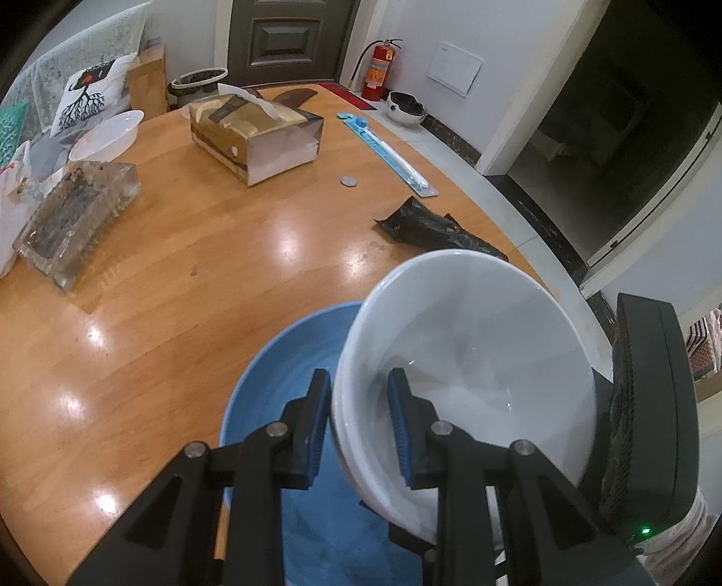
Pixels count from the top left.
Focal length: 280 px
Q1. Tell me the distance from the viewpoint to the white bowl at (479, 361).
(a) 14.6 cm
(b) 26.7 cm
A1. a

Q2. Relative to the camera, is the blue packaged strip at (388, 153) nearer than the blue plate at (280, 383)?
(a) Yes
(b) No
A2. b

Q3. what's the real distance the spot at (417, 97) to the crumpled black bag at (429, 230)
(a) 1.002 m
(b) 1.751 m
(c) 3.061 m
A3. b

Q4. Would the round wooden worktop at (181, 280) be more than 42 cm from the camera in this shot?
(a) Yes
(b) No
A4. b

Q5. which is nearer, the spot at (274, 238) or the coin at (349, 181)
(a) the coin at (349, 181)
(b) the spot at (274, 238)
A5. b

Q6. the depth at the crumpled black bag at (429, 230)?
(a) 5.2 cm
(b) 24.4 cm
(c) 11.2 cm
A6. b

